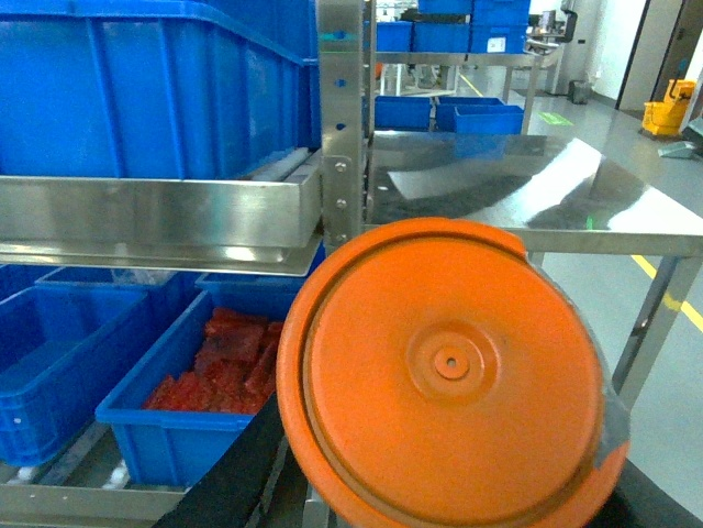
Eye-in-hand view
The distance of the surface at x=82, y=109 from the orange cap @ x=450, y=375 is about 48.2 cm.
The orange cap @ x=450, y=375 is at a depth of 6.5 cm.
The direct distance between the surface at x=468, y=306 and the surface at x=142, y=498 works out to 86.3 cm.
The distance from the surface at x=366, y=237 to the surface at x=308, y=471 is 3.5 cm.
A straight line from the surface at x=132, y=440 to the surface at x=82, y=166 would be 48.4 cm long.
